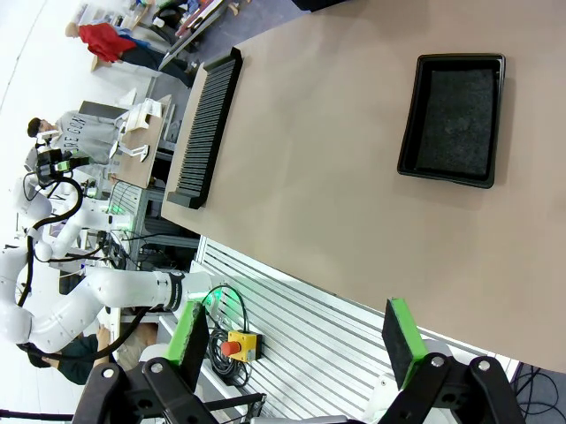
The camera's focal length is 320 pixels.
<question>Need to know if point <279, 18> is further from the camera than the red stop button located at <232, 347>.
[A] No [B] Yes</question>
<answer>[B]</answer>
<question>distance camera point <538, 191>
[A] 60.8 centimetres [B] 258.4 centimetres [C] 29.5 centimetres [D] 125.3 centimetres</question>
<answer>[C]</answer>
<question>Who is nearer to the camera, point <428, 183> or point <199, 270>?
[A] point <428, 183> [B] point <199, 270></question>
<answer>[A]</answer>
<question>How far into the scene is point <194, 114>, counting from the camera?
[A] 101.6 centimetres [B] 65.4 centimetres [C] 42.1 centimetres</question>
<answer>[A]</answer>
